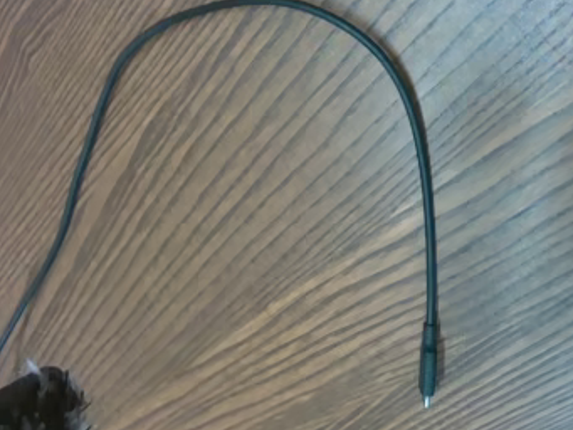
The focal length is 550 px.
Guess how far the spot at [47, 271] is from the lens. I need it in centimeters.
approximately 39.2 centimeters

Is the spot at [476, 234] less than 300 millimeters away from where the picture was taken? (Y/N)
Y

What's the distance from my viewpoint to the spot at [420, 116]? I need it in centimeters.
approximately 22.9 centimeters

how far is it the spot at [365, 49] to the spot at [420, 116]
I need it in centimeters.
approximately 3.8 centimeters

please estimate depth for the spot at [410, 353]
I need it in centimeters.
approximately 26.7 centimeters

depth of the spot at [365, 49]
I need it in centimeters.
approximately 23.3 centimeters

